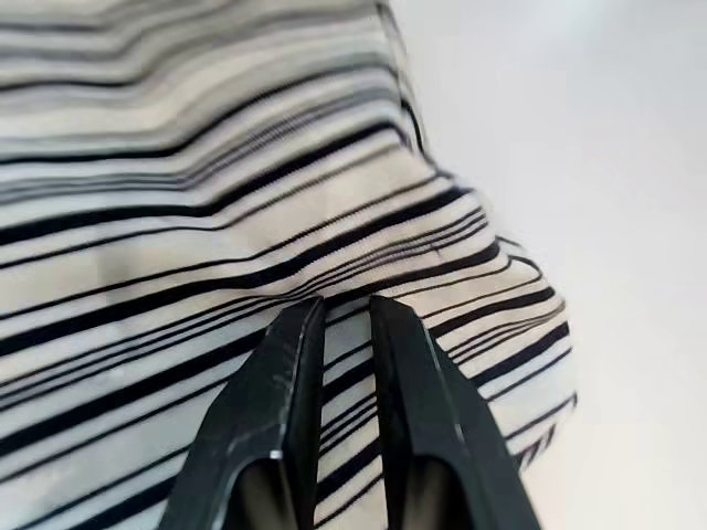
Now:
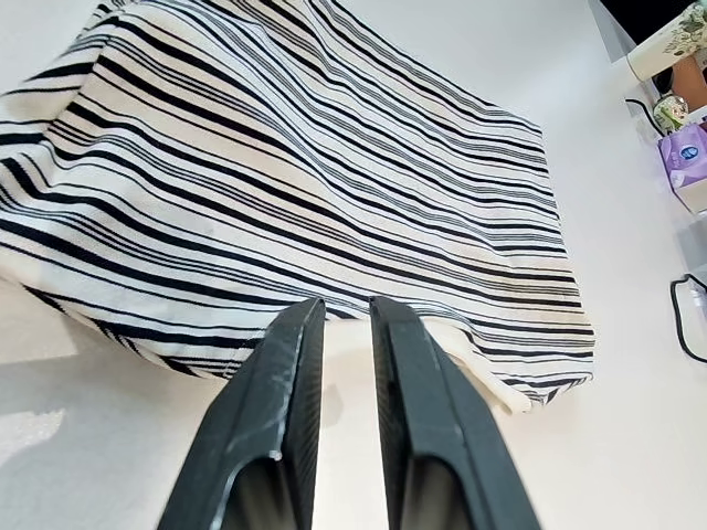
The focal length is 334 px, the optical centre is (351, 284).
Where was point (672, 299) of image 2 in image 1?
out of view
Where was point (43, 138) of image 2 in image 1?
out of view
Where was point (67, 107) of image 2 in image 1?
out of view
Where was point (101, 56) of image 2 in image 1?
out of view
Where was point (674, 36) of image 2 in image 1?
out of view
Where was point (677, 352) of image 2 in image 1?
out of view
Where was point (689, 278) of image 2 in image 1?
out of view
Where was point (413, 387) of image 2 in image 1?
on the gripper
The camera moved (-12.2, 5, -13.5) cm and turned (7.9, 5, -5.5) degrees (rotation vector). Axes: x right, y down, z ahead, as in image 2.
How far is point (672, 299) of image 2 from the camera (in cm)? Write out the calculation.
Match in image 1: out of view, so can't triangulate
Depth by eye ≈ 39.8 cm
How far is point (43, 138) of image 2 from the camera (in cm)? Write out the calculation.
Match in image 1: out of view, so can't triangulate
Depth by eye ≈ 12.4 cm
